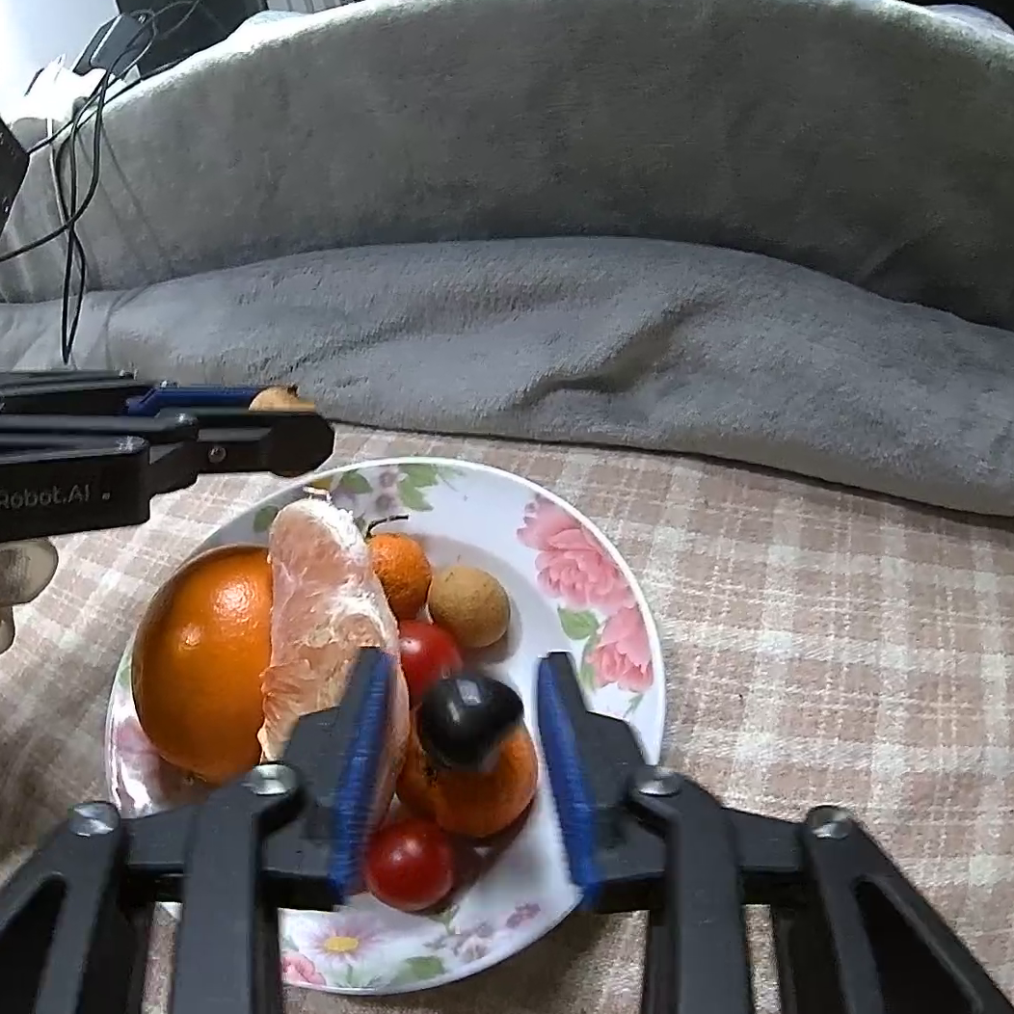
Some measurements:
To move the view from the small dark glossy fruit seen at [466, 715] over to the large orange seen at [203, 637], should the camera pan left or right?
Left.
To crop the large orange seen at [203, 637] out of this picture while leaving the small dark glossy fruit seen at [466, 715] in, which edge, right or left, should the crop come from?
Left.
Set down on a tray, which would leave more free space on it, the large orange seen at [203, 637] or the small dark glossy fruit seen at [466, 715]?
The small dark glossy fruit.
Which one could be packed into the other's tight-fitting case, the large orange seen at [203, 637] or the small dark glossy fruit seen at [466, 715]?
The small dark glossy fruit.
